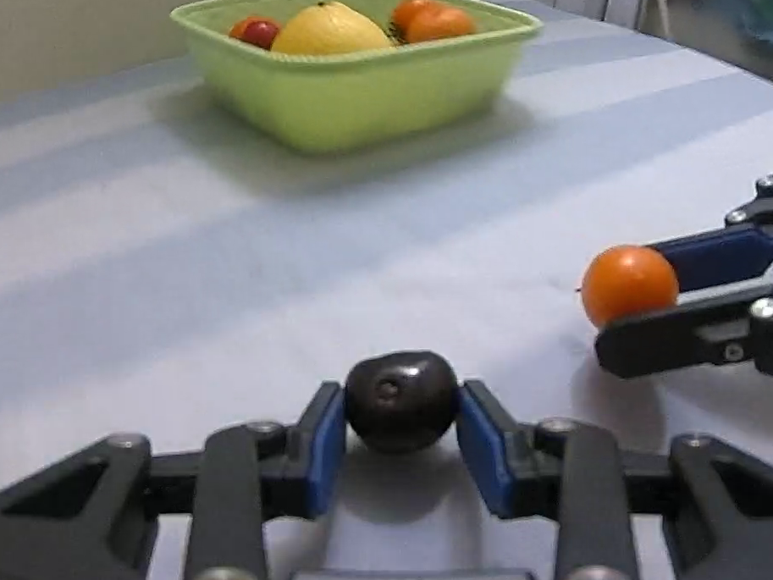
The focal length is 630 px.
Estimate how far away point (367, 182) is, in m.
0.290
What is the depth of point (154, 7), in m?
0.431
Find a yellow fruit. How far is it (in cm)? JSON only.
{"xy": [323, 30], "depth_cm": 29.5}
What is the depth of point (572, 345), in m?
0.213
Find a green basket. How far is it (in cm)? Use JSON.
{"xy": [318, 102], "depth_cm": 28.0}
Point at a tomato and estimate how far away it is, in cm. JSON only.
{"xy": [629, 278], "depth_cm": 17.6}
